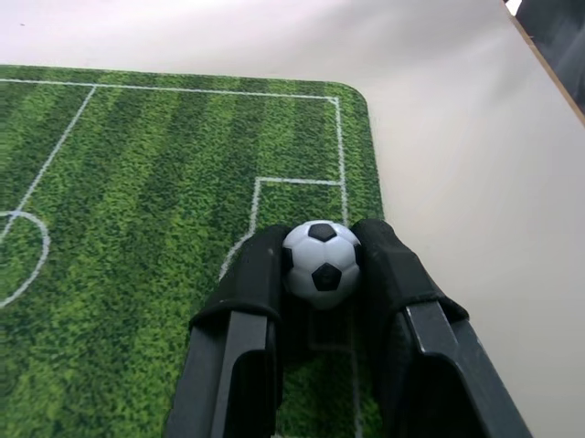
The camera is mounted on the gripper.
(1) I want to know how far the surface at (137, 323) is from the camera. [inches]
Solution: Around 4.1in.
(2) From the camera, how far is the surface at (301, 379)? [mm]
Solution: Around 90mm.
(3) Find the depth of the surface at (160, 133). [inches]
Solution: Around 6.0in.
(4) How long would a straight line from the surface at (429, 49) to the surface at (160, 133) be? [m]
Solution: Around 0.153m.
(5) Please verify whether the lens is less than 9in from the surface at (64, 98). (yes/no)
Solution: Yes.
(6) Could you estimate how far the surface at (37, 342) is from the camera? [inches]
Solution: Around 3.9in.
